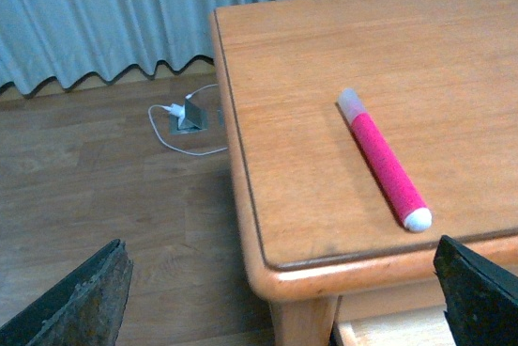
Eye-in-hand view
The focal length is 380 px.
Input: Looking at the picture, what's the actual width of the pink marker? Report lengths in centimetres. Roughly is fine.
Output: Roughly 2 cm.
Input: If you measured straight from the table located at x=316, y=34 to the pink marker located at x=384, y=161 with a ruler, what would you get? Report lengths in centimetres. Roughly is fine.
Output: Close to 25 cm.
Input: Compare the pink marker with the table: which one is closer to the camera?
Output: The pink marker sits closer.
